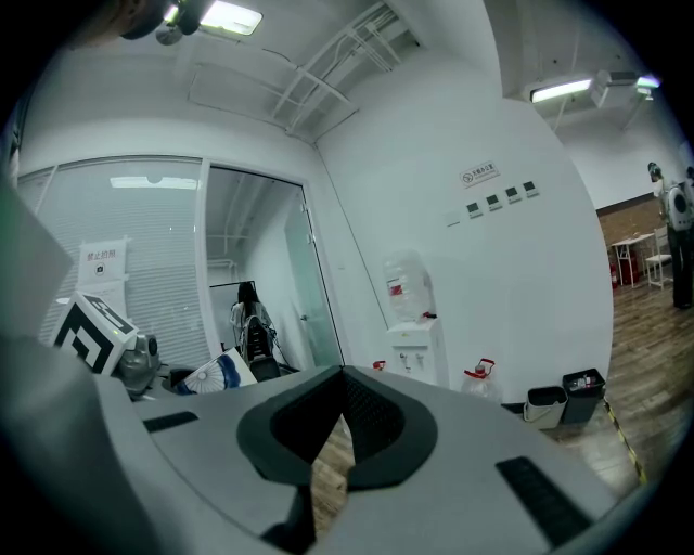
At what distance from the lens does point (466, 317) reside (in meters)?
0.938

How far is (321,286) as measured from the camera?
4.679 feet

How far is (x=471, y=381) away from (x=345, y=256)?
1424 millimetres

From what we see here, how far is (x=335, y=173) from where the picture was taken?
5.142 feet

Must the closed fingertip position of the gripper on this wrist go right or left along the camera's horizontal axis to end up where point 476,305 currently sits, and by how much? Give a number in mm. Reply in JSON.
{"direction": "right", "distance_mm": 848}

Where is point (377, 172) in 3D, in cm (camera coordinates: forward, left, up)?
(125.9, -27.1, 93.4)

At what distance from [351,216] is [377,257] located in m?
0.485

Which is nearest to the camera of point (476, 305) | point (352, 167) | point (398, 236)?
point (476, 305)

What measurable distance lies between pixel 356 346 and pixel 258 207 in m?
3.177

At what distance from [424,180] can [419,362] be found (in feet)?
4.162

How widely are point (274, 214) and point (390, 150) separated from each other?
2149 mm

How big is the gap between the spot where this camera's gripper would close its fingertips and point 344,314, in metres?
1.365

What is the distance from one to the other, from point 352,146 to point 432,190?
97.6cm

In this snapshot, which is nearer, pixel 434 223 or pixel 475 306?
pixel 475 306

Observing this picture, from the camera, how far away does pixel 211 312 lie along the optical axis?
0.719 m

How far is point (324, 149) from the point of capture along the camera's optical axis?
5.383ft

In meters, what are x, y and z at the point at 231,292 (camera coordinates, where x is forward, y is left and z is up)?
(2.057, 1.641, -0.166)

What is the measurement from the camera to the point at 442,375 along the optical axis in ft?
3.056

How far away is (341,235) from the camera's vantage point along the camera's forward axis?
159.8cm

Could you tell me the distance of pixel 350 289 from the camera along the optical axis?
1570mm

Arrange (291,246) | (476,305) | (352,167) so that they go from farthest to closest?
(291,246)
(352,167)
(476,305)

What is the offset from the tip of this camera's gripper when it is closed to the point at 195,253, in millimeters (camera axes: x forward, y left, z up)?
(599, 821, 204)

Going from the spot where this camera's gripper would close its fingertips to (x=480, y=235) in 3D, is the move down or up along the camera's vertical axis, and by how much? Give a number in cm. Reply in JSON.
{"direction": "up", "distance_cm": 33.5}

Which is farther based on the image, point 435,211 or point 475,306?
point 435,211

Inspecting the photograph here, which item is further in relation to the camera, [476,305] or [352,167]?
[352,167]

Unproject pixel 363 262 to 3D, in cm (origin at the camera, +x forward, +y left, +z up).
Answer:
(145.6, -15.4, 15.8)

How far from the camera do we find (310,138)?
1.695m
